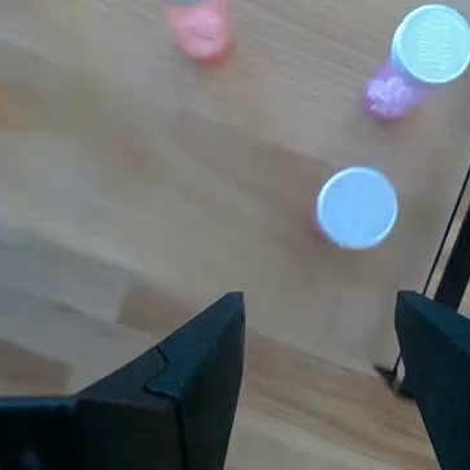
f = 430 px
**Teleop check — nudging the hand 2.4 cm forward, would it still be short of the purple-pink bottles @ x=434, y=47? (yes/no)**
yes

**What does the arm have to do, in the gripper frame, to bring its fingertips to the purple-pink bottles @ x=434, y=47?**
Move the gripper 3.8 cm right, 6.5 cm up and 5.8 cm forward.

